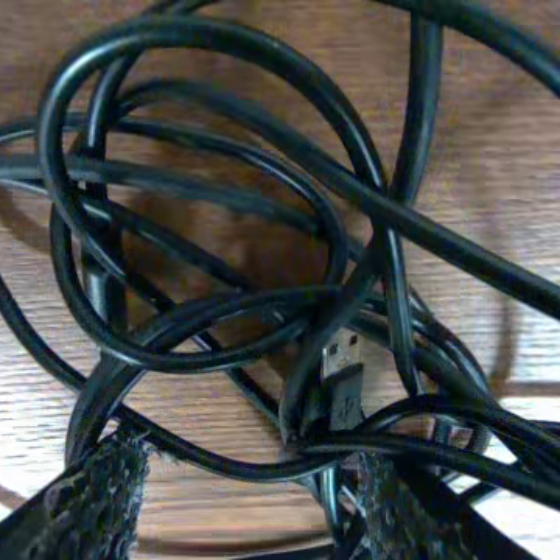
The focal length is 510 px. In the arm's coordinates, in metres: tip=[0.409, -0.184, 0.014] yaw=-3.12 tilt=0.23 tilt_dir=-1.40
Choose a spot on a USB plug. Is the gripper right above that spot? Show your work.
USB plug: at (341, 360)
Where the gripper would land: (262, 404)
Gap right in the image ≈ 0.017 m
Gap up in the image ≈ 0.014 m
Image right, in the arm's axes = (cos(yaw), sin(yaw)) = (cos(-3.12), sin(-3.12)) = (-1.000, -0.022)
Image up, in the arm's axes = (-sin(yaw), cos(yaw)) = (0.022, -1.000)
Move = gap right × image right + gap up × image up = 0.017 × (-1.000, -0.022) + 0.014 × (0.022, -1.000) = (-0.017, -0.014) m
Goal = tip + move = (0.409, -0.184) + (-0.017, -0.014) = (0.392, -0.198) m
Length of the move = √((-0.017)² + (-0.014)²) = 0.022 m
Lined up (within 0.02 m)? 0.022 ≥ 0.02, so no
